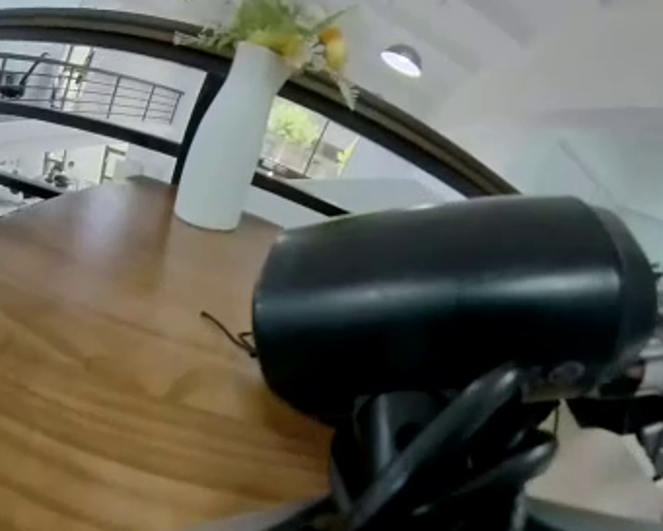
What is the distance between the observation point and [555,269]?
0.228 ft

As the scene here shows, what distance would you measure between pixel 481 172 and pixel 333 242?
2.114ft

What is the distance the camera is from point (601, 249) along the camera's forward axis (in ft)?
0.220

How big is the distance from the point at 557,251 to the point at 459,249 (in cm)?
2.9

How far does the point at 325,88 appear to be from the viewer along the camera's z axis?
56.1 cm

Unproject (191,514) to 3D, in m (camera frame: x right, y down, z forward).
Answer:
(-0.074, 0.111, 0.104)

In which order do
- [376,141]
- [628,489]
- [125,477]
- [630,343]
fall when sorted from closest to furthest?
1. [630,343]
2. [125,477]
3. [628,489]
4. [376,141]

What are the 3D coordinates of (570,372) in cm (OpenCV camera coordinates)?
(7.4, 3.0, 6.8)

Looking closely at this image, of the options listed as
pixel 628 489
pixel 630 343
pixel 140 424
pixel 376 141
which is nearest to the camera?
pixel 630 343

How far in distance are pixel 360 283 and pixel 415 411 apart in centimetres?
4.3

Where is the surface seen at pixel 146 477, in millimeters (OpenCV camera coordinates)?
(-98, 97, 113)

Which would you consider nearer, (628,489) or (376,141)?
(628,489)

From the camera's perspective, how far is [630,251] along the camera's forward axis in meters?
0.067

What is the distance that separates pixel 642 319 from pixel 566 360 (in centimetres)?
3.0

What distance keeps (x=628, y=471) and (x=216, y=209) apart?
0.786 metres

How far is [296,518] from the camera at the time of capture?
0.068m

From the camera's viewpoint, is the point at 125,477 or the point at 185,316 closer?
the point at 125,477

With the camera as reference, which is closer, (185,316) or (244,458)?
(244,458)

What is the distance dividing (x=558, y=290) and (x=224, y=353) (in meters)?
0.219

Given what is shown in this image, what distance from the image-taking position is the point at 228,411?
0.170 meters

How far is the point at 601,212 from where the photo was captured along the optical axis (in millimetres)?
77

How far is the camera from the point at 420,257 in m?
0.083

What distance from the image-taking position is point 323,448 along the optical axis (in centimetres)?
16.6
